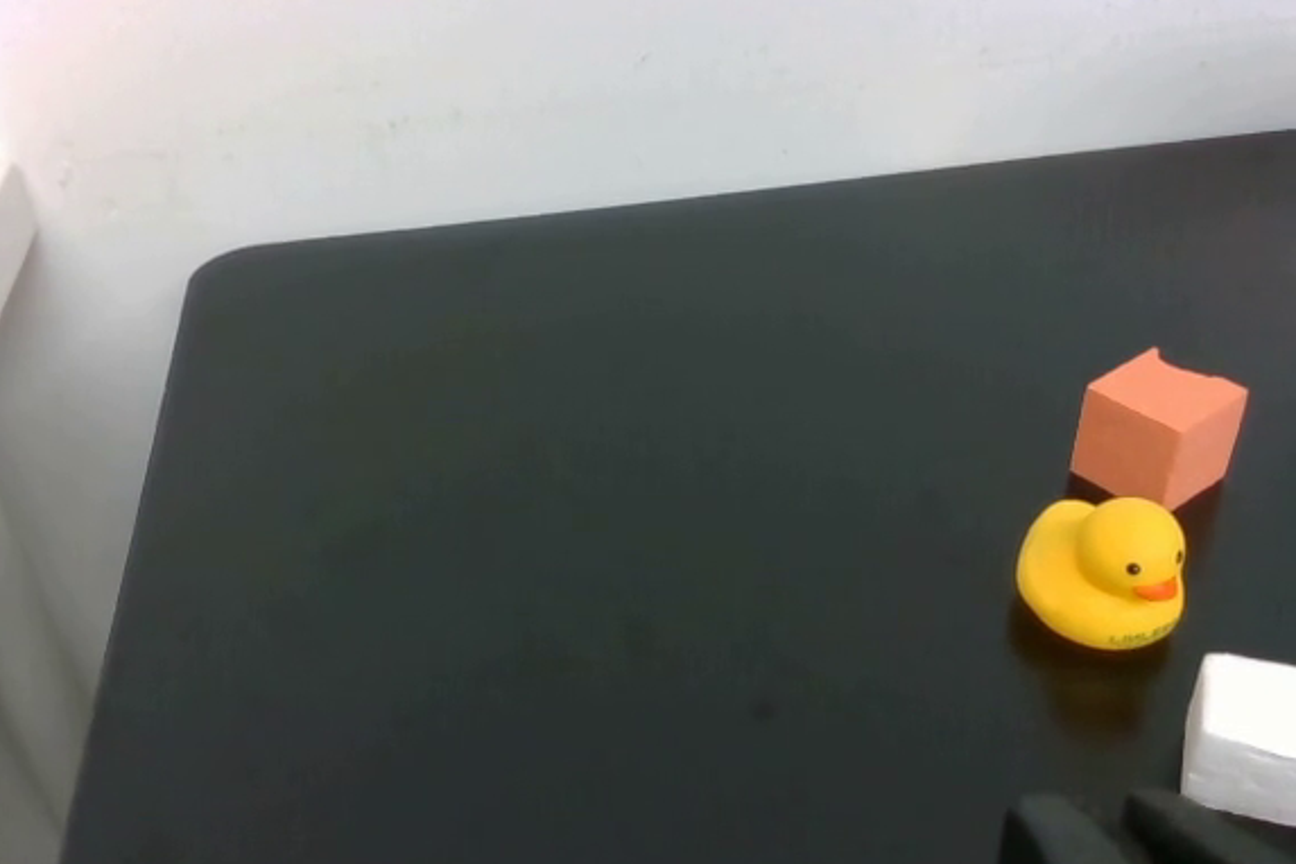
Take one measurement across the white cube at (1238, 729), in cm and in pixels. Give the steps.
Physical span ~ 4.5 cm
Edge pixels: (1238, 657), (1238, 813)
Span in the image = 813 - 657 = 156 px
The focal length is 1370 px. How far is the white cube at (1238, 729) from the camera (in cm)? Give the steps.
Distance = focal length * physical span / span in the image = 1370 * 4.5 / 156 = 39.5 cm
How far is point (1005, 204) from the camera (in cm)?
68.0
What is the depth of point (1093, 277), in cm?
61.9
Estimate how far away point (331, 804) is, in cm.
41.1
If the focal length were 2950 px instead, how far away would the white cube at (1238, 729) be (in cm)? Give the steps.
Distance = focal length * physical span / span in the image = 2950 * 4.5 / 156 = 85.1 cm
